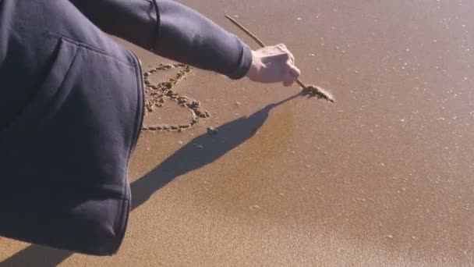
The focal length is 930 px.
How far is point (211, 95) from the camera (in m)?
1.925
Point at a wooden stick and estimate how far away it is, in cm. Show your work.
Pixel: (302, 84)
Opposite edges: (225, 15), (333, 102)
Span in the image = √((333 − 225)² + (102 − 15)²) = 139 px
True span ≈ 29.0 cm
Depth = focal length × true span / span in the image = 930 × 29.0 / 139 = 194.0 cm
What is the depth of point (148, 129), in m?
1.837
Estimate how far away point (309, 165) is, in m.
1.756
